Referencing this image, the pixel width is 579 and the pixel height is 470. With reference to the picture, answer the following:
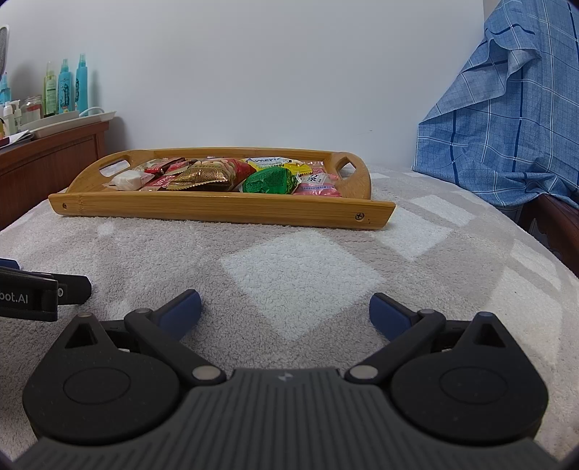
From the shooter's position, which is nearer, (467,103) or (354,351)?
(354,351)

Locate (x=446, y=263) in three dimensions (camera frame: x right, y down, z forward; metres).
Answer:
(0.133, 0.028, 0.195)

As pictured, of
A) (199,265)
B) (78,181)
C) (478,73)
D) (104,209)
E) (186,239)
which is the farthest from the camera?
(478,73)

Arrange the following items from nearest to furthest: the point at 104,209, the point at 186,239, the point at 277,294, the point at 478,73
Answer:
the point at 277,294
the point at 186,239
the point at 104,209
the point at 478,73

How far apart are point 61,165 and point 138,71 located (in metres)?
0.331

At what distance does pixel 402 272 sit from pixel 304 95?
0.543 metres

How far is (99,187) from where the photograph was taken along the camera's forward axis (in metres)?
0.288

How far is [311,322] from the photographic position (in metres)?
0.144

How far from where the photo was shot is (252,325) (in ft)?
0.457

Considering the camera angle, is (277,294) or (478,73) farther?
(478,73)

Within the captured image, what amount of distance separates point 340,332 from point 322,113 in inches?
23.02

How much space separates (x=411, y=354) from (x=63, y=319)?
188 mm

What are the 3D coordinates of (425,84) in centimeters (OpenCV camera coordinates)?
(35.8, -37.3, 55.3)

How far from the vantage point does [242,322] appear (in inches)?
5.54

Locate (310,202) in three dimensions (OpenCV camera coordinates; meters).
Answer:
(0.020, -0.023, 0.220)

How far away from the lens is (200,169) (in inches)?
9.48

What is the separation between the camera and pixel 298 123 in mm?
623

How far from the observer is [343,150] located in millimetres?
649

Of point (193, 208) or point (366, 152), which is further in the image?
point (366, 152)

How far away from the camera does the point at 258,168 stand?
0.999ft

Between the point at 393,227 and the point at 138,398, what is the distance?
9.65 inches

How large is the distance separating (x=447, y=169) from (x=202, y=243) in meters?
0.560

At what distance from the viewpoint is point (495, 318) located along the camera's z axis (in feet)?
0.228
